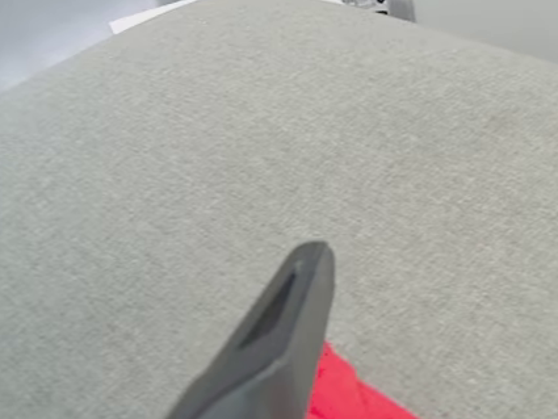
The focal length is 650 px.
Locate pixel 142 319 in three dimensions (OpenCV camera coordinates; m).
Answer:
(-0.060, 0.050, 0.317)

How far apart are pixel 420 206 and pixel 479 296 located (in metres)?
0.065

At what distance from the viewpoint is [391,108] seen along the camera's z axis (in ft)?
1.271

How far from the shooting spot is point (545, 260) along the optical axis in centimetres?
27.0

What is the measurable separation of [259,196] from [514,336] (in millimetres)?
160

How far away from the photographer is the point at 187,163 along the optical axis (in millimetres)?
395

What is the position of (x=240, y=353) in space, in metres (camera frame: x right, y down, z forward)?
(-0.005, 0.019, 0.088)

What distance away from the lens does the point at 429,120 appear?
37.0cm

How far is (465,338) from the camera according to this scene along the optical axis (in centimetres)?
25.4

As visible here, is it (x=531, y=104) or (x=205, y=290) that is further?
(x=531, y=104)

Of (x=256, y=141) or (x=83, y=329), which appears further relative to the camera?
(x=256, y=141)

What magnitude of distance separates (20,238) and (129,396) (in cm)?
14.0

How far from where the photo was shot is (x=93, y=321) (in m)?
0.327

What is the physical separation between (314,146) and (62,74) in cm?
25.3

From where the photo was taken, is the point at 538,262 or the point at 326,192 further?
the point at 326,192

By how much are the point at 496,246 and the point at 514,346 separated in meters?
0.055

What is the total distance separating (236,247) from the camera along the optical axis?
1.090 ft

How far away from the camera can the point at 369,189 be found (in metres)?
0.336

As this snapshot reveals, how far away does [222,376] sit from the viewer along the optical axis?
0.085 meters

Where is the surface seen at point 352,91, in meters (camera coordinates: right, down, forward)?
(0.047, -0.075, 0.414)

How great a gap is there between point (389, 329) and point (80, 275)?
0.542 feet

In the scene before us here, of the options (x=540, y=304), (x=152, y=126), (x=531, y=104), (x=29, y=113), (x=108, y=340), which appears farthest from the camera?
(x=29, y=113)

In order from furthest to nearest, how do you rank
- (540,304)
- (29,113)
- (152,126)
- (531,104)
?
(29,113), (152,126), (531,104), (540,304)
